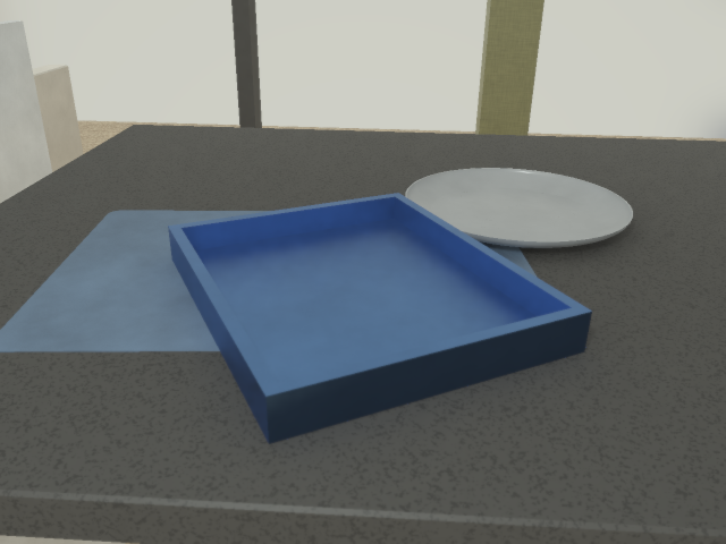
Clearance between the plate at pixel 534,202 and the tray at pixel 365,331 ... 0.6 centimetres
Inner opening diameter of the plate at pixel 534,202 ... 21.0 centimetres
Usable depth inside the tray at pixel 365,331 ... 2.1 centimetres
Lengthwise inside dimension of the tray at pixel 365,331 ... 23.1 centimetres
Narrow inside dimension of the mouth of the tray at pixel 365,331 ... 19.2 centimetres
